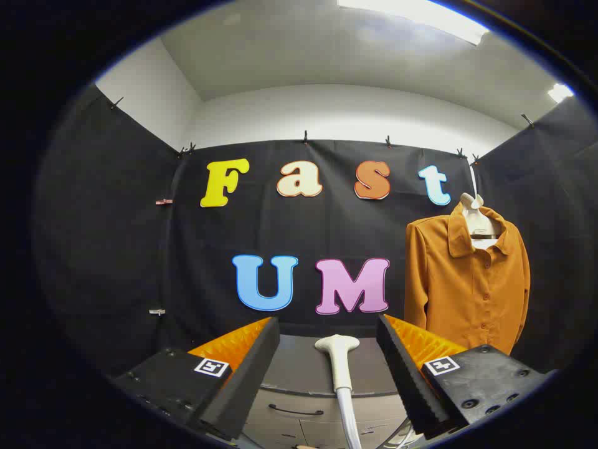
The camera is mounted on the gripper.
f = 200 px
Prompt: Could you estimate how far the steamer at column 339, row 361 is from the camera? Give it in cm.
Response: 35.0 cm.

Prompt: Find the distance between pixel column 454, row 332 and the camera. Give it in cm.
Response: 33.1 cm.

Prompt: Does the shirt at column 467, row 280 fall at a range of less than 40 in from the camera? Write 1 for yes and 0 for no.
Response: 1

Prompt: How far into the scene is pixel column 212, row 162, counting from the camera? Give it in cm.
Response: 118.9 cm.

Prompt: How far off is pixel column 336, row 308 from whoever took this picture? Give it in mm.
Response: 917 mm.

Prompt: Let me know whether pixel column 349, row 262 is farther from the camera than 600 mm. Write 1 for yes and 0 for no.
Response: 1

